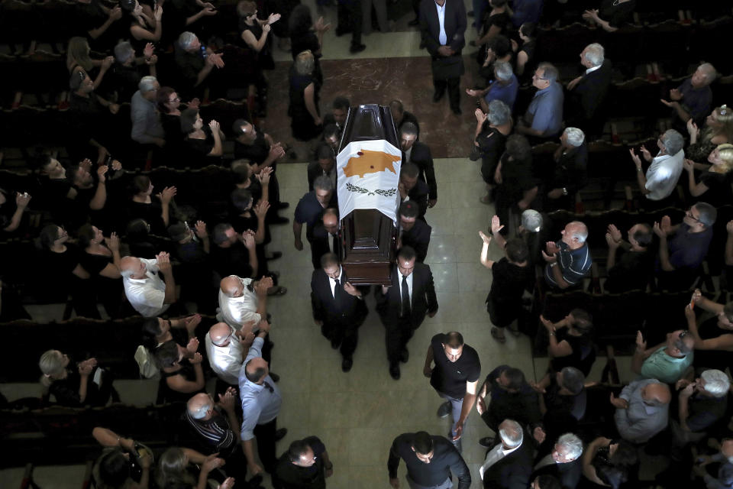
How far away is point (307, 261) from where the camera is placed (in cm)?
746

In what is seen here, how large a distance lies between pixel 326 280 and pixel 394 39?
184 inches

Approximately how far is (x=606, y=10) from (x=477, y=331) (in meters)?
3.83

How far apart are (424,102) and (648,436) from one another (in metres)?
4.90

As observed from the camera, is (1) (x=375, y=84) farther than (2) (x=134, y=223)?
Yes

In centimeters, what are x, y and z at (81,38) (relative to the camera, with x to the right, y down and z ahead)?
(-305, -220, 740)

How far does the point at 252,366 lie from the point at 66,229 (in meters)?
3.11

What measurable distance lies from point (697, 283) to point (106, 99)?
21.3ft

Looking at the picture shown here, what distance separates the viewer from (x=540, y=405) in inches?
231

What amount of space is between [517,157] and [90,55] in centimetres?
500

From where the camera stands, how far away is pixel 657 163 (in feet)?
21.2

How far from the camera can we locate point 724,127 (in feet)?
20.6

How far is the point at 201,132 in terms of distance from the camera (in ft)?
22.3

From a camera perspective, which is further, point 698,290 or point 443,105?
point 443,105

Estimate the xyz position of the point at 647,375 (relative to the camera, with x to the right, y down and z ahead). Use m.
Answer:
(2.27, 1.06, 5.59)

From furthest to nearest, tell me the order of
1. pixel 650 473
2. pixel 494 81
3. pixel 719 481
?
pixel 494 81 > pixel 650 473 > pixel 719 481

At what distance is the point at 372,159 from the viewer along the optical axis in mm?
6500

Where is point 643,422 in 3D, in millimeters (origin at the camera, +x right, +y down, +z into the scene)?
(2112, 1360, 5281)

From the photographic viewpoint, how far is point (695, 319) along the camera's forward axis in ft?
19.4

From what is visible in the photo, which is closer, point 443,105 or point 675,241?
point 675,241

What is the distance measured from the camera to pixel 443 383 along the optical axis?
18.5ft

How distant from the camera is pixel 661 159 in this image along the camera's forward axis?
21.1ft

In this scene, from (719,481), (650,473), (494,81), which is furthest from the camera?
(494,81)
